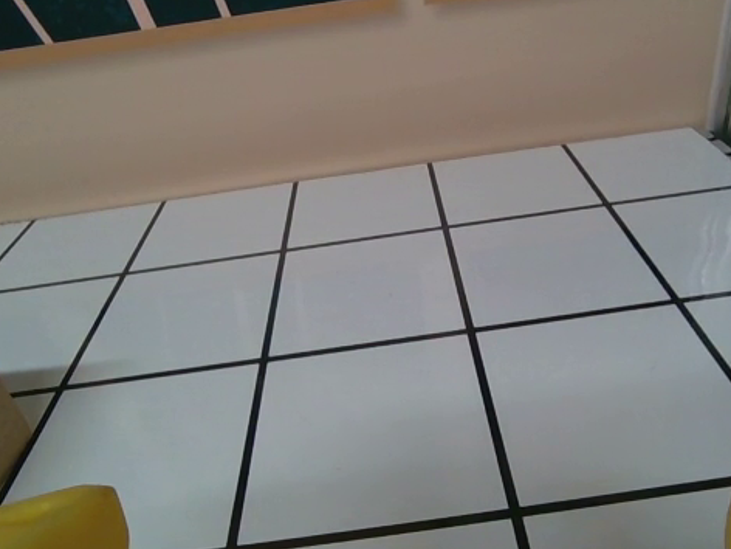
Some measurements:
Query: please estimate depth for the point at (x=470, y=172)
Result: about 42.9 cm
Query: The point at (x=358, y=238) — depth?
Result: about 37.9 cm
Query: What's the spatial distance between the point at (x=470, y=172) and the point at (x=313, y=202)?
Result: about 11.1 cm
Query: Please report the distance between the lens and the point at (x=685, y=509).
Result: about 19.4 cm
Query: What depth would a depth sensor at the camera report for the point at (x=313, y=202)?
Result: about 42.9 cm
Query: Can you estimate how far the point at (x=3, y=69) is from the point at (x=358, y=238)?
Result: about 29.4 cm
